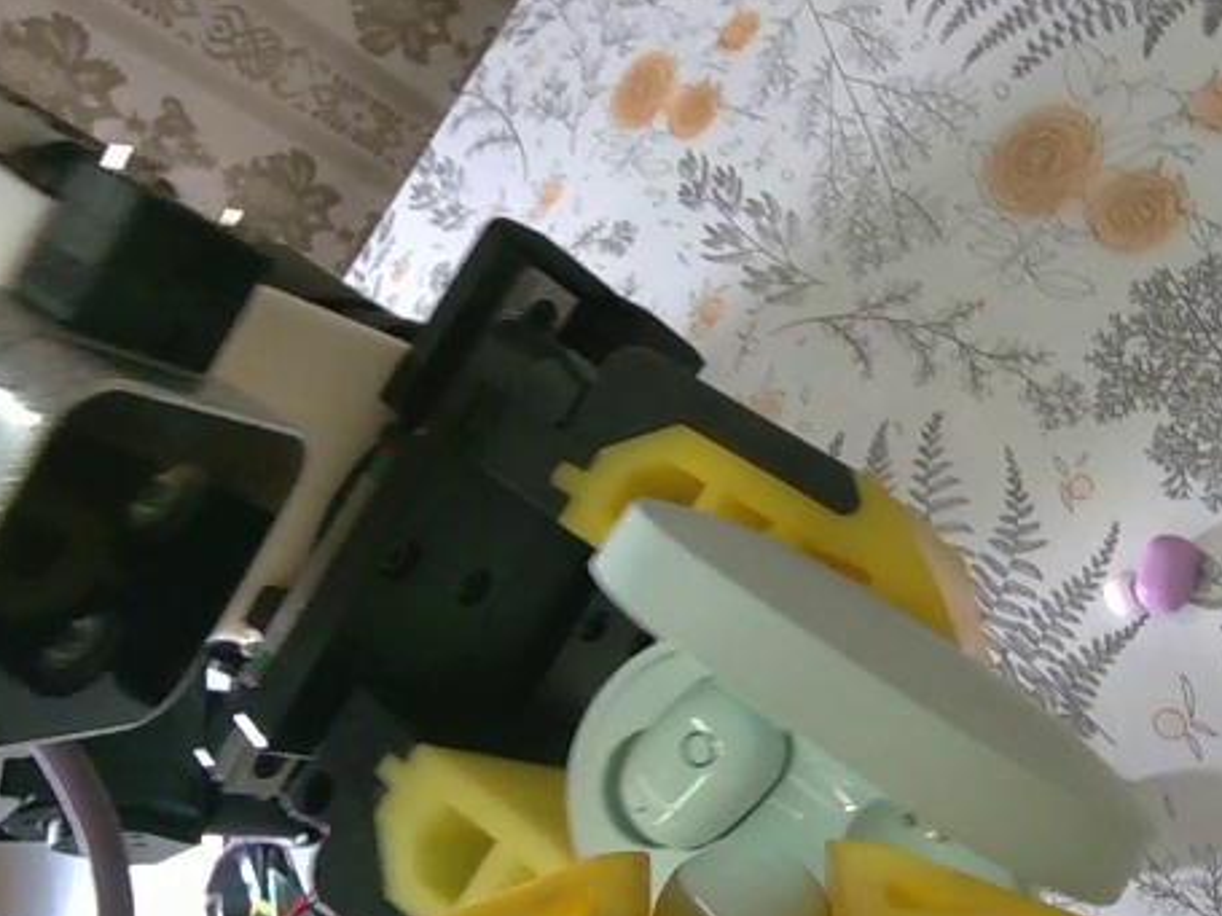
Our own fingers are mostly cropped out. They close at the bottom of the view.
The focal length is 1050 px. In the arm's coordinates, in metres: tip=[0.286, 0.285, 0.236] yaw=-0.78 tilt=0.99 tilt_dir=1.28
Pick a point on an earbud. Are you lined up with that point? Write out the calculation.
Earbud: pixel (707, 761)
Spot straight below the gripper: (738, 898)
Offset right in the image ≈ -0.014 m
Offset up in the image ≈ 0.014 m
Image right, in the arm's axes = (cos(yaw), sin(yaw)) = (cos(-0.78), sin(-0.78)) = (0.711, -0.703)
Image up, in the arm's axes = (-sin(yaw), cos(yaw)) = (0.703, 0.711)
Move = offset right · image right + offset up · image up = -0.014 · (0.711, -0.703) + 0.014 · (0.703, 0.711) = (0.000, 0.020) m
Goal = tip + move = (0.286, 0.285) + (0.000, 0.020) = (0.286, 0.305) m
Distance to move = √(0.000² + 0.020²) = 0.02000 m
Lined up (within 0.02 m)? 0.02000 ≥ 0.02, so no
